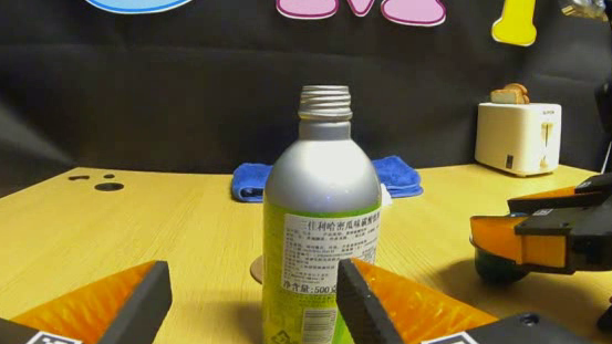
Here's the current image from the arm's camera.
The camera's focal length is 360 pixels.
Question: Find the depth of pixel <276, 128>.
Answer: about 63.4 cm

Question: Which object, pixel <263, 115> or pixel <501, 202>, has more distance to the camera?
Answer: pixel <263, 115>

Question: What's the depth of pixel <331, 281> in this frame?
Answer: about 16.8 cm

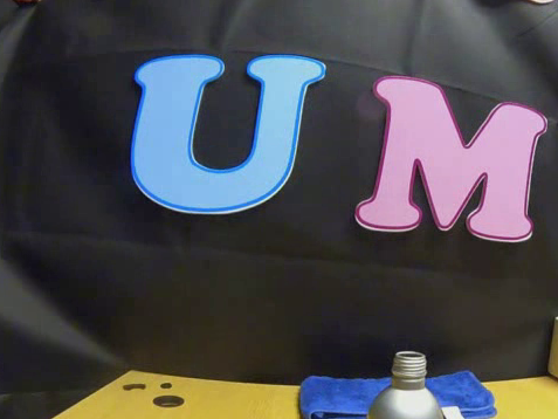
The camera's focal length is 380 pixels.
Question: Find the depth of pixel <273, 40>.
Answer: about 62.7 cm

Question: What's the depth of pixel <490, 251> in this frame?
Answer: about 58.6 cm

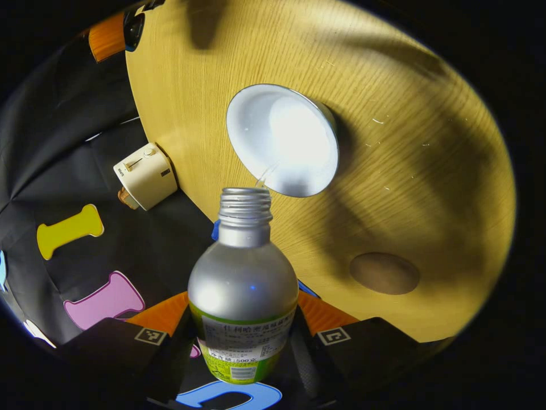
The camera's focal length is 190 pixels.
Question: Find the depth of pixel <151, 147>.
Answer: about 41.6 cm

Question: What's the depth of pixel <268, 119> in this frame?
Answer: about 11.5 cm

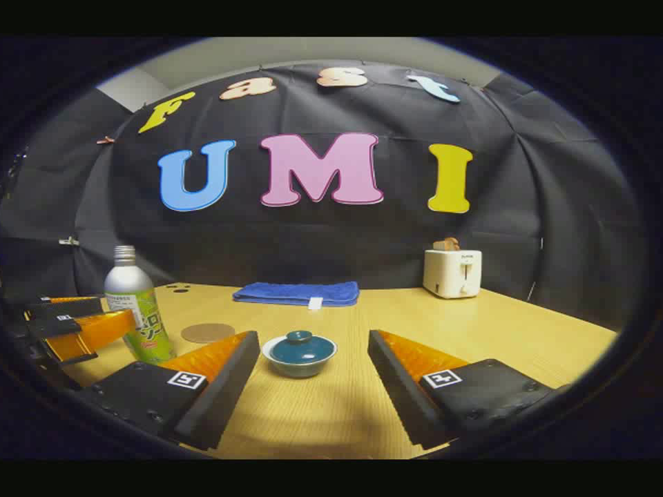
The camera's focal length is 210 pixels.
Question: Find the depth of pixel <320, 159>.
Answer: about 56.0 cm

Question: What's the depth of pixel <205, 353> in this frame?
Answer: about 9.1 cm

